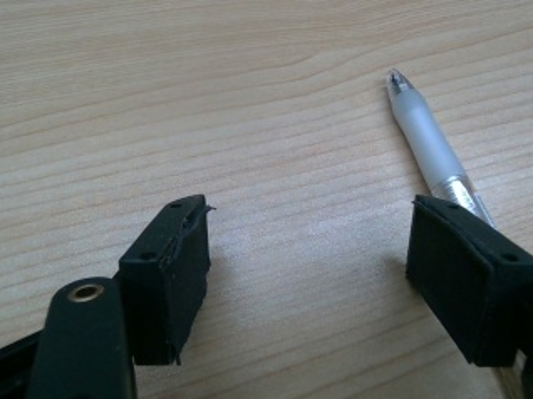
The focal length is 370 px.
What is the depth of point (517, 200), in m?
0.118
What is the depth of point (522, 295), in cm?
6.5
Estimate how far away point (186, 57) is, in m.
0.153
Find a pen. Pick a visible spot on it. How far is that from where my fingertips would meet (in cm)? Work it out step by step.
Where the fingertips would meet: pixel (304, 225), depth ~ 11.4 cm
Pen: pixel (445, 173), depth ~ 11.3 cm
Ahead = object depth - fingertip depth = 11.3 - 11.4 = -0.1 cm
Right of the fingertips ~ 4.4 cm
Down from the fingertips ~ -1.6 cm
Total distance = sqrt(ahead**2 + right**2 + down**2) = sqrt((-0.1)**2 + 4.4**2 + (-1.6)**2) = 4.7 cm
